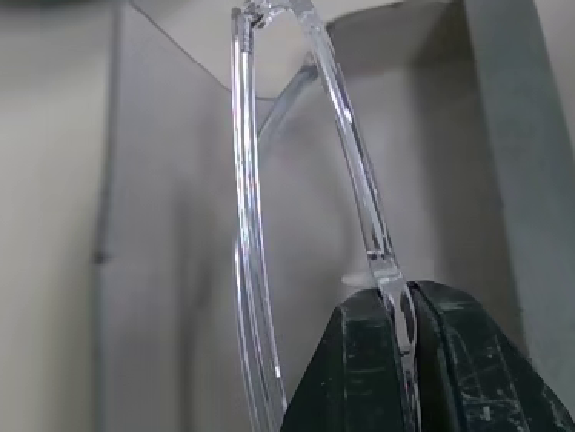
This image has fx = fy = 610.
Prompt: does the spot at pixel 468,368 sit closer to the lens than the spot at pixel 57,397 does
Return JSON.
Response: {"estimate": true}

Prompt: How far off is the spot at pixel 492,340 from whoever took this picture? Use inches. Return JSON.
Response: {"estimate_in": 2.9}

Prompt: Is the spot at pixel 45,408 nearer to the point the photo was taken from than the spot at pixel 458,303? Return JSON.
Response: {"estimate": false}

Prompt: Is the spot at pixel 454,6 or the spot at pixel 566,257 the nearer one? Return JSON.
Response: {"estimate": "spot at pixel 566,257"}

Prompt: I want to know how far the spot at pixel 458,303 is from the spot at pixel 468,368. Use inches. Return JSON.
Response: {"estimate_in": 0.6}

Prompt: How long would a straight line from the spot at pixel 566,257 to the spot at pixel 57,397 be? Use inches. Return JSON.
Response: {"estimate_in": 5.1}

